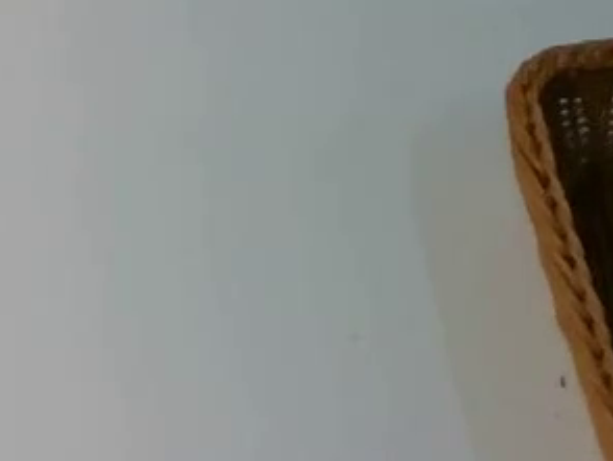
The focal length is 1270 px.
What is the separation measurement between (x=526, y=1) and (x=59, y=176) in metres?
0.249

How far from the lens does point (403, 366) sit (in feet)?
1.668

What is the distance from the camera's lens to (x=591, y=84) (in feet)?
1.734

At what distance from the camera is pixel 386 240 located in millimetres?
545

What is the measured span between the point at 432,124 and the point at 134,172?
137mm

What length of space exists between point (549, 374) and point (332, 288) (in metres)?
0.095

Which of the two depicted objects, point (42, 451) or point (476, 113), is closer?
point (42, 451)

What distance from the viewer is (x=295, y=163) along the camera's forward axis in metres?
0.567

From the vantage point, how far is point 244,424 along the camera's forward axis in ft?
1.603

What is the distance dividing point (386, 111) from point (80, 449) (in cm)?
21.3

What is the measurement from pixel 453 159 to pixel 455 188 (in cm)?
1.7

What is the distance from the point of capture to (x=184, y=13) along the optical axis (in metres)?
0.617

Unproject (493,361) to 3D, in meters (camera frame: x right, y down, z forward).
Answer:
(0.075, 0.053, 0.512)

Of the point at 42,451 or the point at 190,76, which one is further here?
the point at 190,76

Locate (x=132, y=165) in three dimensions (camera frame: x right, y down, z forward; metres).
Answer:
(-0.075, -0.028, 0.560)

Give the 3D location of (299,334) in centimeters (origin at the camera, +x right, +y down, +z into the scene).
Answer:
(-0.3, 4.2, 51.4)

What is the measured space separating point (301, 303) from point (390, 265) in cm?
4.3

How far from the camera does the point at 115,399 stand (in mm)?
492

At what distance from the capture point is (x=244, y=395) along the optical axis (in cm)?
49.6

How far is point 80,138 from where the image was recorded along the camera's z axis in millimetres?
567
